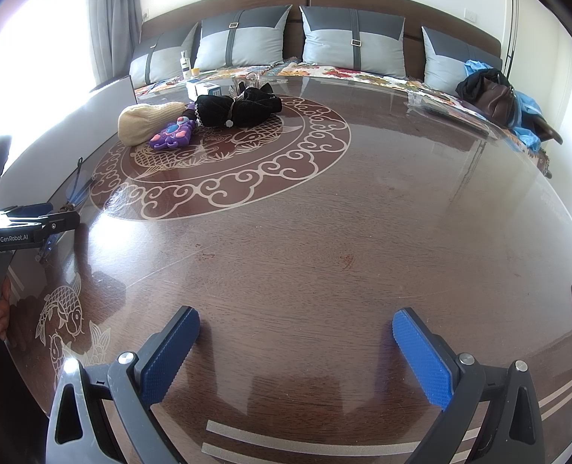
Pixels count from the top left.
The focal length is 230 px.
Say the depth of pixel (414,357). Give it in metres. 0.077m.
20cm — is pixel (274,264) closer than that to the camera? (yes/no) Yes.
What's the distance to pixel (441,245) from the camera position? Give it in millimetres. 139mm.
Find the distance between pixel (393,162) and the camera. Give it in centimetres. 20.7cm.
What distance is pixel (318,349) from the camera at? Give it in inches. 4.0in.
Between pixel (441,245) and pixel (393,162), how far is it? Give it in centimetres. 10.6cm.
